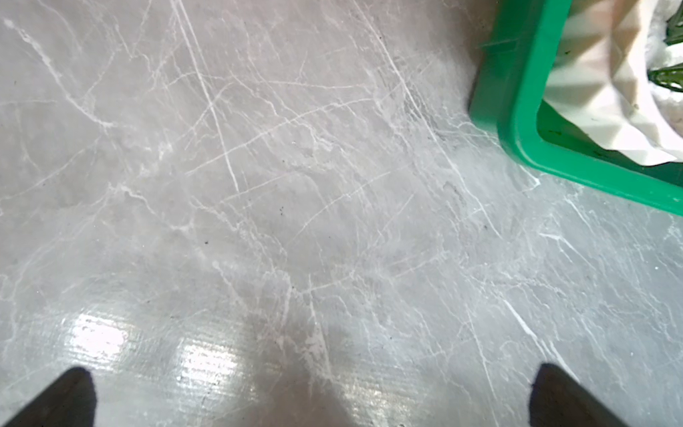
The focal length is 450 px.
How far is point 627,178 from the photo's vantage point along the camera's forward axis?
0.20 m

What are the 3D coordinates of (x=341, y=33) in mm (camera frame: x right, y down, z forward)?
(0, -86, 218)

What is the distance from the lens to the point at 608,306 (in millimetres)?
293

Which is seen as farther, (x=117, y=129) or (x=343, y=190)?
(x=343, y=190)

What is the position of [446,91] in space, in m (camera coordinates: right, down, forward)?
(0.056, -0.062, 0.238)

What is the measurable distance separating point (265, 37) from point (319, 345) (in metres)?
0.15

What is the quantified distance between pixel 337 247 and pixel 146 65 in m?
0.13

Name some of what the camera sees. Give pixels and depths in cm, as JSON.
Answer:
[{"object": "grey marble table", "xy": [174, 55], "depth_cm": 20.1}]

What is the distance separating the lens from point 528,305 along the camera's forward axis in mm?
279

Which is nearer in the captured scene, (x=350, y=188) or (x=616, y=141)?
(x=616, y=141)

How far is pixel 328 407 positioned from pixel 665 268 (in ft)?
0.72

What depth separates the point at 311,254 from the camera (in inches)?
9.45

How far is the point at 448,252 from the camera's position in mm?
259

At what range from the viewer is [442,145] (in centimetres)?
24.4

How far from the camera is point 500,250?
0.27 metres

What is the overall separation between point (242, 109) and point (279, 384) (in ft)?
0.45

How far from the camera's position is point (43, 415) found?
0.08 meters

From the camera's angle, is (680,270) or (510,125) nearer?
(510,125)
